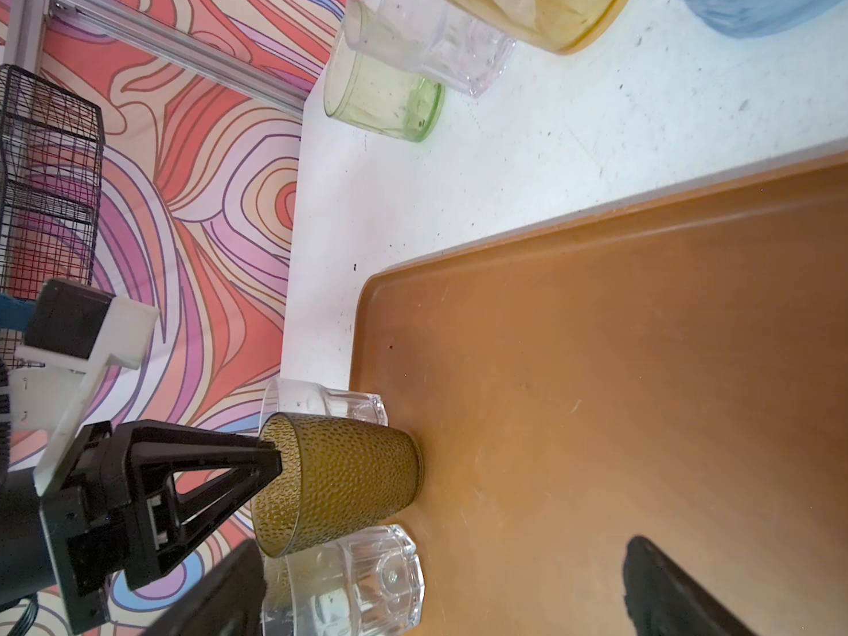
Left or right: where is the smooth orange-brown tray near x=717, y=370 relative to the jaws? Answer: Right.
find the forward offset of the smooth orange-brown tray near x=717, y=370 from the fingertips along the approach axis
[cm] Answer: Approx. 5.4 centimetres.
